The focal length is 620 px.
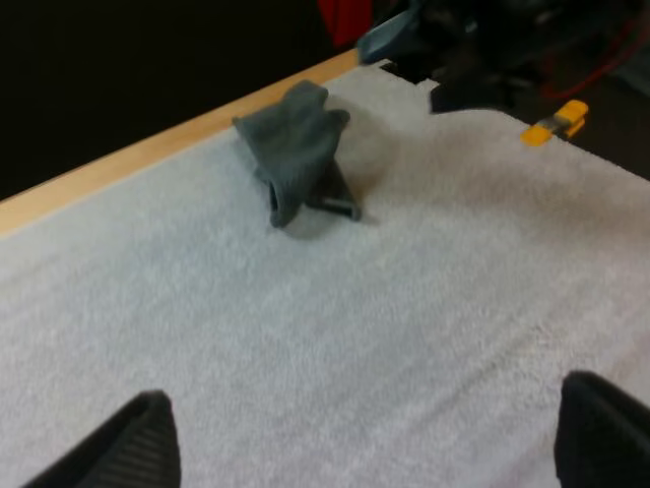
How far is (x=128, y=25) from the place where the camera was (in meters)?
0.901

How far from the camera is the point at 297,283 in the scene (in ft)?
1.791

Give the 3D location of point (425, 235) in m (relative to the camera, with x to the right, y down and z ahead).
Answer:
(0.084, -0.019, 0.597)

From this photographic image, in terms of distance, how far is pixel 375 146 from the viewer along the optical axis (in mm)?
704

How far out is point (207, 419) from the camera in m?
0.451

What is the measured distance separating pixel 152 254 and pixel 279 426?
215mm

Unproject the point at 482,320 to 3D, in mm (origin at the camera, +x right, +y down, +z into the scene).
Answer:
(121, 55, 519)

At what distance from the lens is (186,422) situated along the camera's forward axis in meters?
0.448

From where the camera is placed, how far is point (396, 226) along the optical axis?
1.987 feet

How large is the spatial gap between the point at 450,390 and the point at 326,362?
0.098 meters

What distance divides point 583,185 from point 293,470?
17.04 inches

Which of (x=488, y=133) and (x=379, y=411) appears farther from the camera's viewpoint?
(x=488, y=133)

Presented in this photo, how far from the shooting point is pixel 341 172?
0.667 meters

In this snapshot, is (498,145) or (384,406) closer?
(384,406)

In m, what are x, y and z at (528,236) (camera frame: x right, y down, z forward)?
(0.183, -0.018, 0.599)

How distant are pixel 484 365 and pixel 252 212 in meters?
0.270

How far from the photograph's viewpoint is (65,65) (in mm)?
865

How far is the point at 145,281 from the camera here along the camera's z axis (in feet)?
1.782

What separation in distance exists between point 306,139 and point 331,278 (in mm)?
176

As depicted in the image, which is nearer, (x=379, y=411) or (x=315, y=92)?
(x=379, y=411)

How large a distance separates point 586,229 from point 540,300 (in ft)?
0.375
